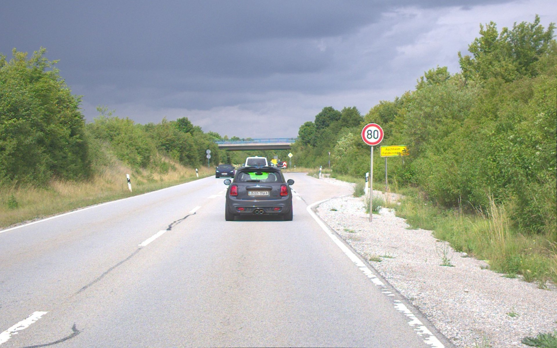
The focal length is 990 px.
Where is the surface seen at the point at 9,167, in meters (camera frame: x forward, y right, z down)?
(39.11, -10.53, -0.11)

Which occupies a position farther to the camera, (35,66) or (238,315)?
(35,66)

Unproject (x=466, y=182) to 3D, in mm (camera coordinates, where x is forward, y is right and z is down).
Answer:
(27500, 5253, 330)

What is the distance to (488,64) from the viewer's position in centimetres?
4979

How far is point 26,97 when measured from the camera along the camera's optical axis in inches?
1636

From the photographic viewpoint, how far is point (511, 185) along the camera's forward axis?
75.9ft

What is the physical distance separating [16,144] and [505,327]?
109ft

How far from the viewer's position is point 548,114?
23.9 m

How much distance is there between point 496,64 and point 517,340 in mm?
41940

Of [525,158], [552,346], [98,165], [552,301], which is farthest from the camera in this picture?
[98,165]

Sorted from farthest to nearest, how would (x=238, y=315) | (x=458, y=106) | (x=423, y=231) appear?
(x=458, y=106)
(x=423, y=231)
(x=238, y=315)

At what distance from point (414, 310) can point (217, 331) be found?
2204 mm

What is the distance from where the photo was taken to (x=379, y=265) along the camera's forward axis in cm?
1493

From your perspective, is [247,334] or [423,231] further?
[423,231]

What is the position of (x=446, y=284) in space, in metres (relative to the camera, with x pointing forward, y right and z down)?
(13.27, 2.27, 1.51)

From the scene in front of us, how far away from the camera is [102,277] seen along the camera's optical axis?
1319 cm

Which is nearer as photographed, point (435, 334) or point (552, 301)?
point (435, 334)

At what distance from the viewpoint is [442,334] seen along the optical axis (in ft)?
28.7

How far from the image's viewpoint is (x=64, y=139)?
5095 centimetres

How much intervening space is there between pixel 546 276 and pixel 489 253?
4693 mm

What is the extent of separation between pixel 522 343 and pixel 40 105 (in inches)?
1562

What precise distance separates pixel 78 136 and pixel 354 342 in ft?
151

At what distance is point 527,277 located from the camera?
14825 millimetres
